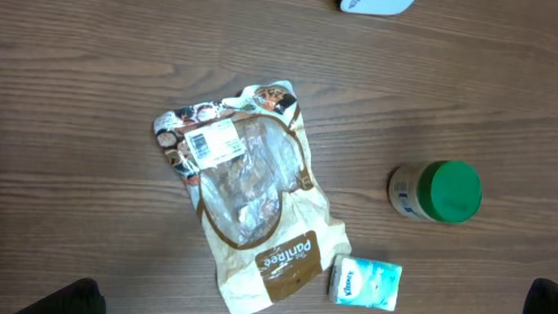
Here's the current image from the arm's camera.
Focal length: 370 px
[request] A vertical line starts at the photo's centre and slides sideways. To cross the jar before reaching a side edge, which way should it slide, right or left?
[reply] Right
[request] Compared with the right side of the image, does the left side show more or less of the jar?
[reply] Less
